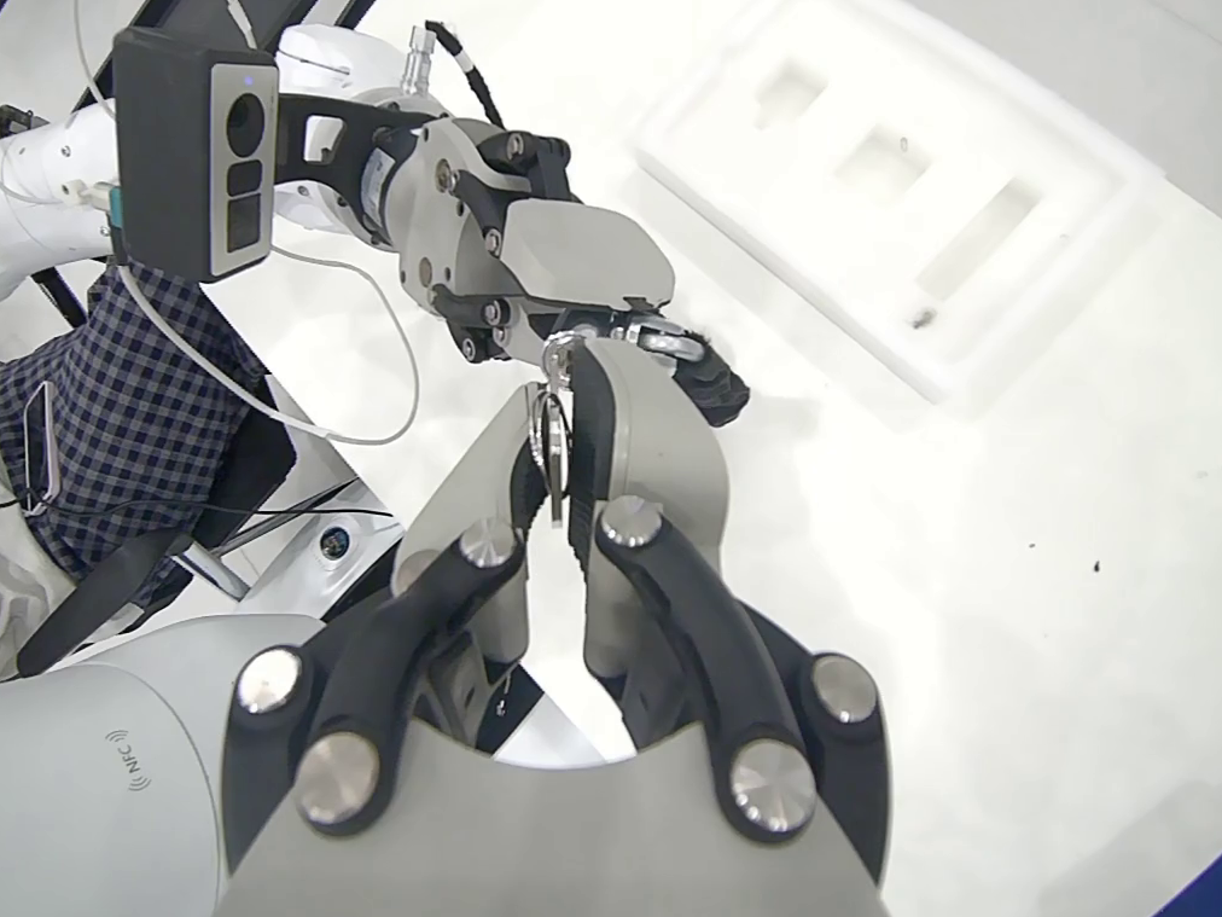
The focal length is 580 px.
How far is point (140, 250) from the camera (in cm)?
17.4
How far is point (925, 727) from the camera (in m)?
0.395
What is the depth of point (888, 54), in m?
0.418
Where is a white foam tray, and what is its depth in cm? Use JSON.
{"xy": [983, 128], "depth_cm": 39.6}
